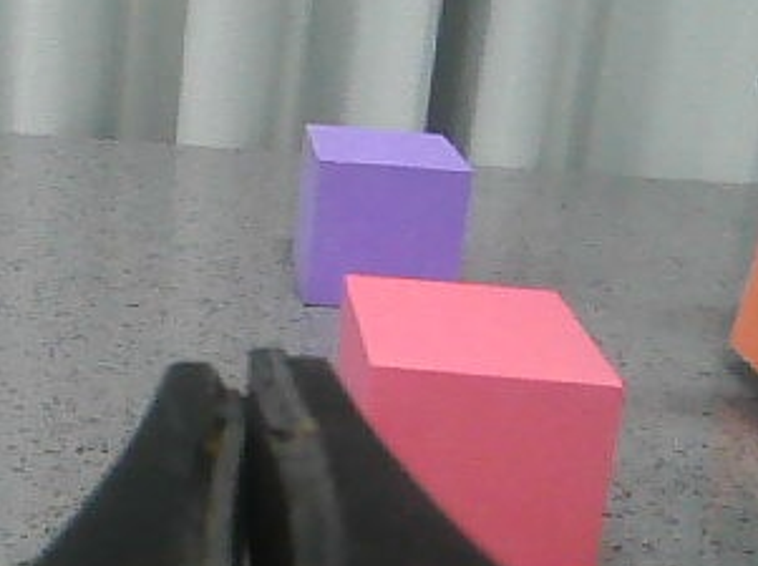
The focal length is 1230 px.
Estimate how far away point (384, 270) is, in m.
0.485
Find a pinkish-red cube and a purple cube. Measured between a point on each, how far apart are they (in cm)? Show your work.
Pinkish-red cube: pixel (484, 428), depth ≈ 29.1 cm
Purple cube: pixel (384, 215), depth ≈ 47.8 cm
Difference in the image plane ≈ 4.2 cm
Depth difference = 47.8 - 29.1 = 18.7 cm
Total distance = √(difference in the image plane² + depth difference²) = √(4.2² + 18.7²) = 19.2 cm
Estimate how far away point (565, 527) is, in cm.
29.8
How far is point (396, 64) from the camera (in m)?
0.722
